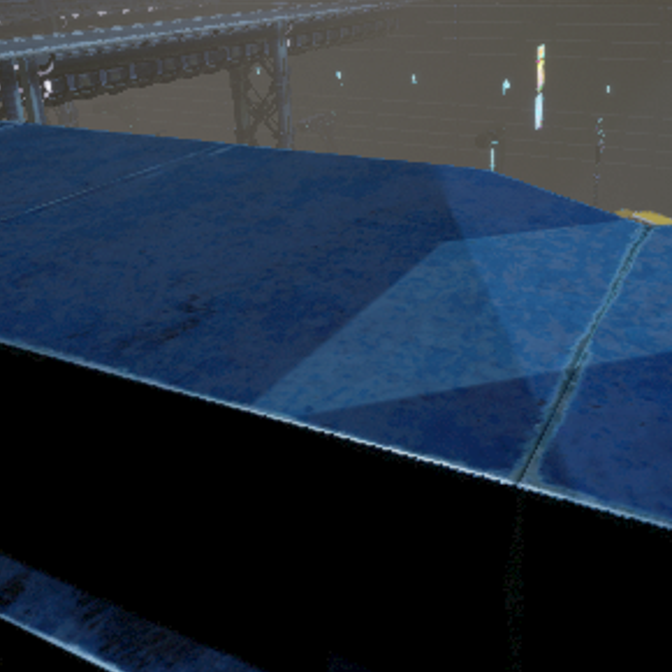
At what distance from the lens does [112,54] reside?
84.4 ft

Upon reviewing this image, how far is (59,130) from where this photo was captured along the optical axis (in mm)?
2685

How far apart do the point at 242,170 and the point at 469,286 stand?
996 millimetres

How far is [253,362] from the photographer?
114 centimetres

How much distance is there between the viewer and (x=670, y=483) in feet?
2.71

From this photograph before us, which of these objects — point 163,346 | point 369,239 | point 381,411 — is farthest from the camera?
point 369,239

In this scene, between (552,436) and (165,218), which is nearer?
(552,436)

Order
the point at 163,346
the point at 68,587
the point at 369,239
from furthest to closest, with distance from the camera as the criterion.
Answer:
1. the point at 369,239
2. the point at 68,587
3. the point at 163,346

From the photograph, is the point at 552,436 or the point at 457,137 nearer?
the point at 552,436

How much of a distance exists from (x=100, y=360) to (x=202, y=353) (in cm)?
15

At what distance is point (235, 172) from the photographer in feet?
6.78

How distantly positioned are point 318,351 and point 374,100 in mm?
47904

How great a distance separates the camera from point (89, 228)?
5.65 ft

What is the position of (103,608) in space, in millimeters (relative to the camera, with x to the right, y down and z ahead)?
(-336, 388, 1264)

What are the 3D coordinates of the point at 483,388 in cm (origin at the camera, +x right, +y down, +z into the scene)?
(20, 7, 102)

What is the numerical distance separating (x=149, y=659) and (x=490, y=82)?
44.7 meters

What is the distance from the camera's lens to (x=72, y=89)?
24964 millimetres

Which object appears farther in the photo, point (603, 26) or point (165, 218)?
point (603, 26)

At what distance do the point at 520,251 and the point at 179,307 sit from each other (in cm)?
65

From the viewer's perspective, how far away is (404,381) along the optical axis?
1.06 m

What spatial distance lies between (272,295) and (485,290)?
0.37 m

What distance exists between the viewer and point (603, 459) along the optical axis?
2.86ft

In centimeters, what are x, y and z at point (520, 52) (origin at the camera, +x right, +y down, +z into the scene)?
(1064, -1646, 3999)
